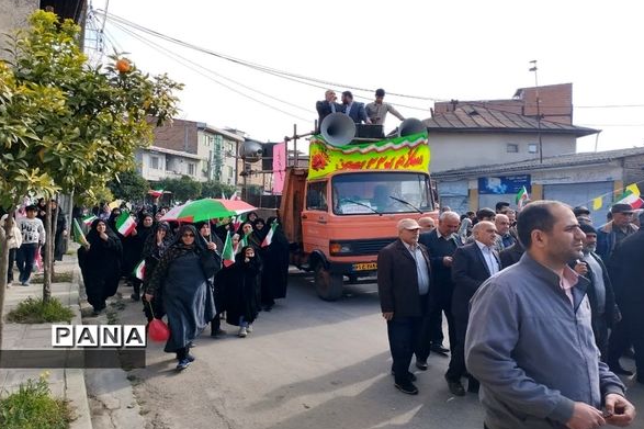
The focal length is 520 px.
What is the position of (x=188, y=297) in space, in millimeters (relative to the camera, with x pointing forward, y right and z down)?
(5778, -1475, 919)

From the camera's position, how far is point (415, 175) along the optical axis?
31.7ft

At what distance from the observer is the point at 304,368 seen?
5846mm

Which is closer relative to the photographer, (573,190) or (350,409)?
(350,409)

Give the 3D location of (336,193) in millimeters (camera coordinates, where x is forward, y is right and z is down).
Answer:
(9338, 254, -371)

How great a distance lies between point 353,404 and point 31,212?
8.88m

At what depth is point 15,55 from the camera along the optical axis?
4.41 metres

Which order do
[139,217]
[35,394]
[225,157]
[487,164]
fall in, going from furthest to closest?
1. [225,157]
2. [487,164]
3. [139,217]
4. [35,394]

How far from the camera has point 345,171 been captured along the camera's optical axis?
30.9 feet

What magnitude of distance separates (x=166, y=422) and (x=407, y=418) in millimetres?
2067

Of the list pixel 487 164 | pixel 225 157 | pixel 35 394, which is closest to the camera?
pixel 35 394

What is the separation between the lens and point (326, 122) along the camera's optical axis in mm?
9537

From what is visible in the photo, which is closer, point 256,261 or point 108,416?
point 108,416

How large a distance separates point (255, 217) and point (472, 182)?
56.4 ft

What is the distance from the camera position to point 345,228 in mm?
9032

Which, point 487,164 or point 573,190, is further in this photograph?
point 487,164

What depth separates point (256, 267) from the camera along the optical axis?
7.71m

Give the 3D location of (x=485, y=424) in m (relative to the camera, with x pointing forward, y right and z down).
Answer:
(2.46, 0.77, 0.98)

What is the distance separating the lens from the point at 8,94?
3.24 m

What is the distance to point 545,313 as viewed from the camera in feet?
7.16

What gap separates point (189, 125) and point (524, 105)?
3214 cm

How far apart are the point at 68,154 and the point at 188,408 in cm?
254

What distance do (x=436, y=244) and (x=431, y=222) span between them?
56 centimetres
